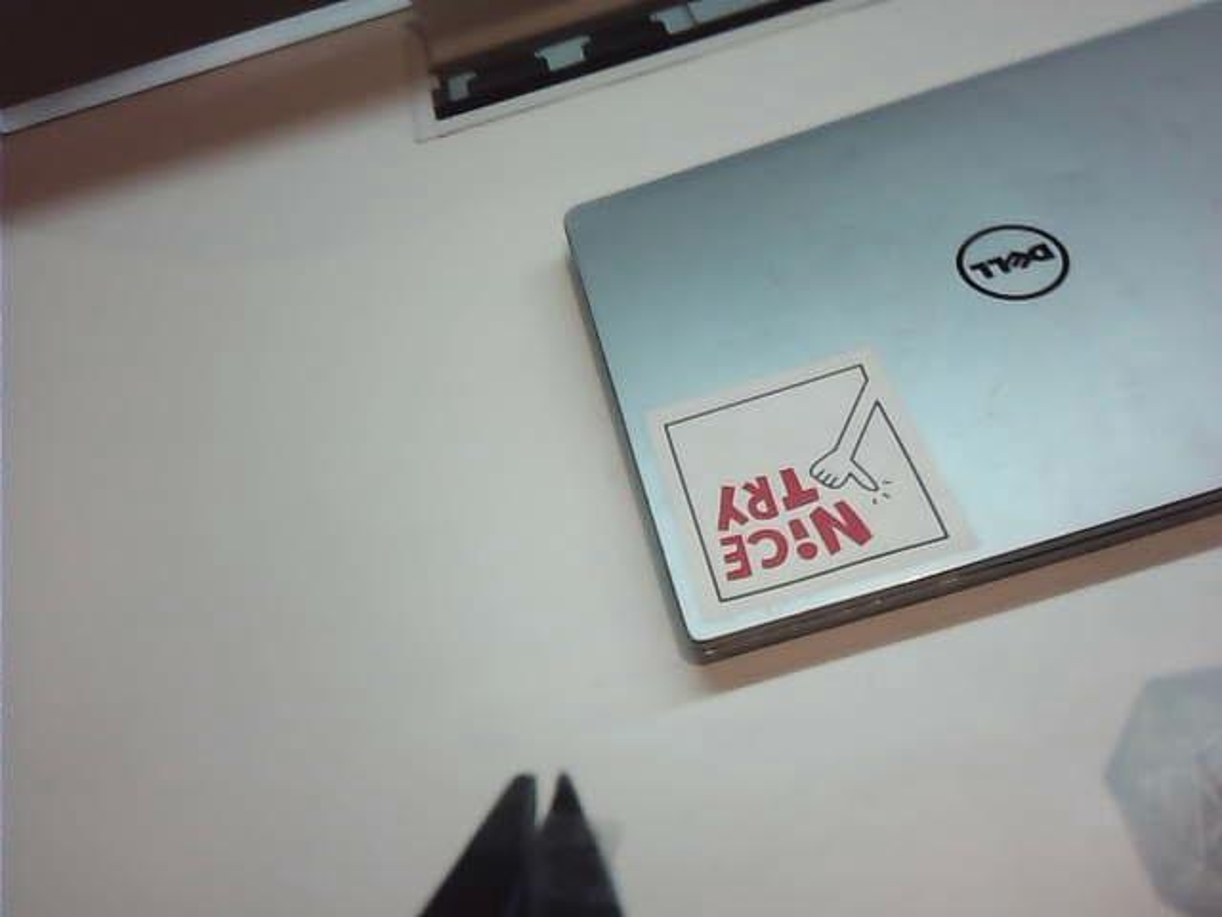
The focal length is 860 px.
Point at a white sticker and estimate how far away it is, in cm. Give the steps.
Pixel: (804, 486)
Edge pixels: (678, 520), (923, 447)
Apparent size = sqrt((923 - 678)^2 + (520 - 447)^2) = 256 px
Physical size ≈ 8.7 cm
Distance from the camera = focal length * physical size / apparent size = 860 * 8.7 / 256 = 29.2 cm
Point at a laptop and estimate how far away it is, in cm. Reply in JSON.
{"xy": [909, 335], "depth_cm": 32.3}
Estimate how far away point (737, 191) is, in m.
0.384
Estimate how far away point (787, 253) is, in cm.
35.8
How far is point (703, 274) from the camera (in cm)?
36.0
